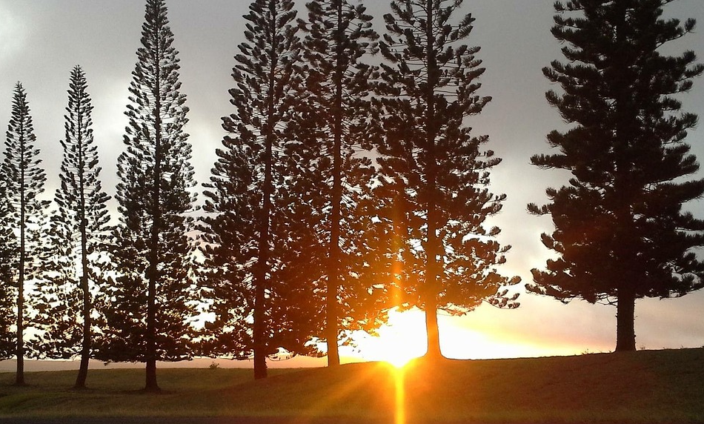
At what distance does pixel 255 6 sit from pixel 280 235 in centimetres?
1114

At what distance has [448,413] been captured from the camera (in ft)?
52.0

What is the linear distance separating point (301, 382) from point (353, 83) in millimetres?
13537

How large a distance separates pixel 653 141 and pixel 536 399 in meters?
11.3

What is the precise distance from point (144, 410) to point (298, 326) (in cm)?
1353

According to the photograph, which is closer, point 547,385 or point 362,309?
point 547,385

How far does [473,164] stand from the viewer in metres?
30.6

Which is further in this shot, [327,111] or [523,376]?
[327,111]

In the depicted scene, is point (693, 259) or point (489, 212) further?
point (489, 212)

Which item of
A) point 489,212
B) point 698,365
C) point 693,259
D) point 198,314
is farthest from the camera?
point 198,314

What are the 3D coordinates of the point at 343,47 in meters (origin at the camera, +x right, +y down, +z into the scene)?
(-0.39, -7.35, 33.16)

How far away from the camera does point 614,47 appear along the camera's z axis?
25527mm

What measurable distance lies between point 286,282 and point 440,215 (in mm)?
8628

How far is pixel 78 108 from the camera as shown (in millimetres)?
43270

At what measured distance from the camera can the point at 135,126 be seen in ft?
127

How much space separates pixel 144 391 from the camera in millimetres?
36496

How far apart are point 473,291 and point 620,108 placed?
8.99 meters

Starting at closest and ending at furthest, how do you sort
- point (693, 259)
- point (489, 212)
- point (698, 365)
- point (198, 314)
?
point (698, 365)
point (693, 259)
point (489, 212)
point (198, 314)

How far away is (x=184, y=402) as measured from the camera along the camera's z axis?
26.8 m

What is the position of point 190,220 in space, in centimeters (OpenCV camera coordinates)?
(-867, 46, 3966)

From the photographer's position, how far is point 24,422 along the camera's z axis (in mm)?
16197

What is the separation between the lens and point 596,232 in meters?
25.5

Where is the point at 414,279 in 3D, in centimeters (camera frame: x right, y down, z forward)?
(251, 272, 2995)
